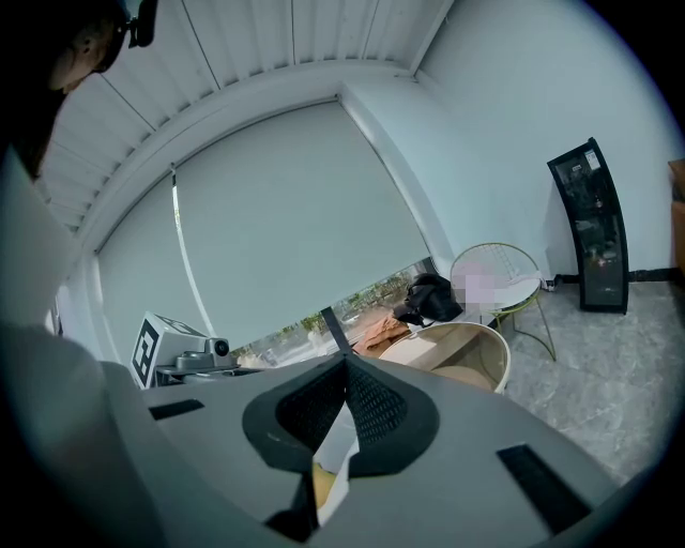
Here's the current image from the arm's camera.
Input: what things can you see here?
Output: window blinds, a black glass-fronted cabinet, a small round table, a curved cream chair, a black bag, a white block with a black marker pattern and a small camera-like device.
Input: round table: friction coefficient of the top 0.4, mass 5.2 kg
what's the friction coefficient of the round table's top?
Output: 0.4
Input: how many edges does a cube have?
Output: 12 edges
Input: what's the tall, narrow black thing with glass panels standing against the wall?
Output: a display cabinet
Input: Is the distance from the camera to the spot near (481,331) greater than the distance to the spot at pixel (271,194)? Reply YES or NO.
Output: NO
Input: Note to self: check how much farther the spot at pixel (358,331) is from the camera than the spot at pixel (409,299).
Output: It's 26.2 cm farther away.
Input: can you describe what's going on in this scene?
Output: this is a fisheye view of a bright room with pale walls, a ribbed white ceiling and a grey marbled floor. big window blinds are pulled most of the way down, with some greenery showing underneath. grey and black gripper parts fill the foreground, and there's some furniture off to the right.
